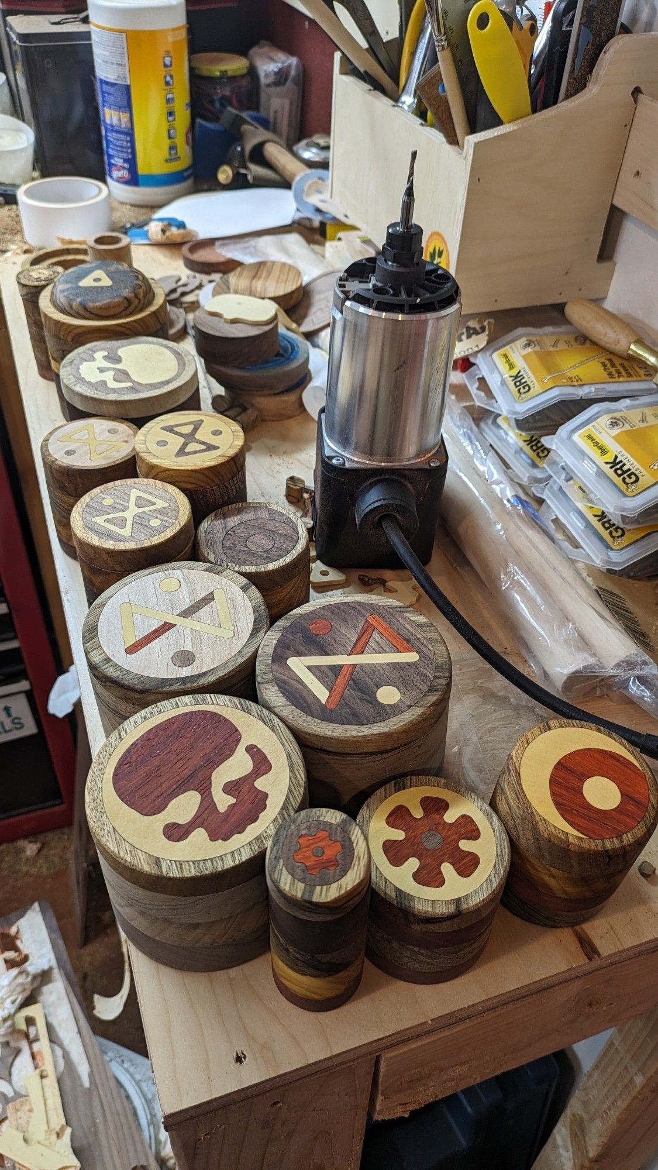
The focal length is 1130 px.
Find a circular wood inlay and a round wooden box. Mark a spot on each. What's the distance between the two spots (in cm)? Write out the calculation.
Circular wood inlay: at (196, 783), depth ≈ 45.9 cm
Round wooden box: at (193, 826), depth ≈ 44.4 cm
Difference across the image ≈ 1.4 cm
Depth difference = 45.9 - 44.4 = 1.5 cm
Total distance = √(difference across the image² + depth difference²) = √(1.4² + 1.5²) = 2.1 cm
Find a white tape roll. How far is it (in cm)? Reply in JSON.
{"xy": [64, 209], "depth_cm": 100.6}
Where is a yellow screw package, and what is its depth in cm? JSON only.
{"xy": [551, 378], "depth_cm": 70.9}
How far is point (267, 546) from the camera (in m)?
0.58
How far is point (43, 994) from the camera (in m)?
1.01
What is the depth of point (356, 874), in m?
0.41
